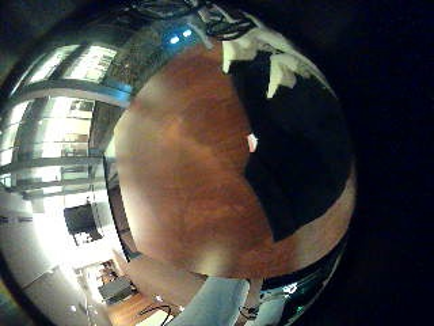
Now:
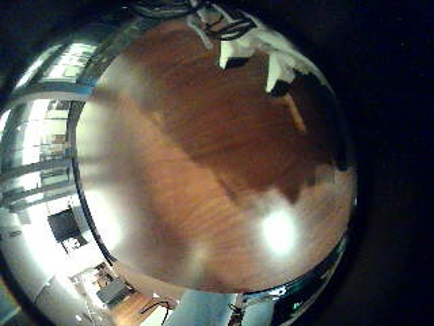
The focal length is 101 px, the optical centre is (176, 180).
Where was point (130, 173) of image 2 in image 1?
[193, 174]
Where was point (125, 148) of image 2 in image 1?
[190, 155]
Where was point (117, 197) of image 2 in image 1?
[172, 193]
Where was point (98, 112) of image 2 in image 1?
[151, 119]
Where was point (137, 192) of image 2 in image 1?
[198, 189]
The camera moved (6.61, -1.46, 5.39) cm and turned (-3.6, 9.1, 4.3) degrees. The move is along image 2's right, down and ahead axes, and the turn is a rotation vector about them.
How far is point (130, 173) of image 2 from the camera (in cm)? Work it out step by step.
In image 1: (193, 174)
Lens distortion: small
With the camera's turn undone = (193, 174) rotated by (3.6, -9.1, -4.3) degrees = (176, 167)
Shift in x = 176 - 130 = 46 px
Pixels from centre = 176 - 176 = 0 px
Depth = (focal length × move right - pixels from centre × move ahead) / shift = (101 × 6.61 - 0 × 5.39) / 46 = (667.61 - 0) / 46 = 667.61 / 46 = 14.5 cm
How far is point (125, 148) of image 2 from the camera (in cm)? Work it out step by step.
In image 1: (190, 155)
Lens distortion: too large to triangulate
Depth ≈ 13.5 cm
